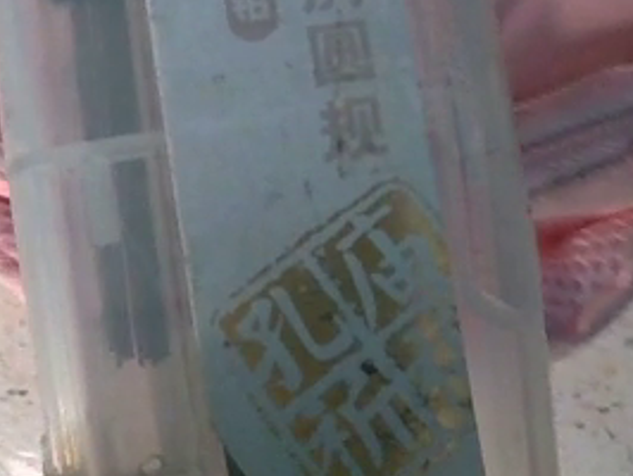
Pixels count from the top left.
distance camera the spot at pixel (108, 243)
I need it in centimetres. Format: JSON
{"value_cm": 8.1}
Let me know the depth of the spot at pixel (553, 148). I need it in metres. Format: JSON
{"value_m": 0.151}
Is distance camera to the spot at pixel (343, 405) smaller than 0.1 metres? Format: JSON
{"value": true}
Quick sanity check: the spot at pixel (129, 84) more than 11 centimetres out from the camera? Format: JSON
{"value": false}
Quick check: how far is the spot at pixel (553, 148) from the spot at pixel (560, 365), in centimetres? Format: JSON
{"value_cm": 9.3}
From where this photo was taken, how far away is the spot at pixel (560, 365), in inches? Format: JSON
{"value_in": 9.0}
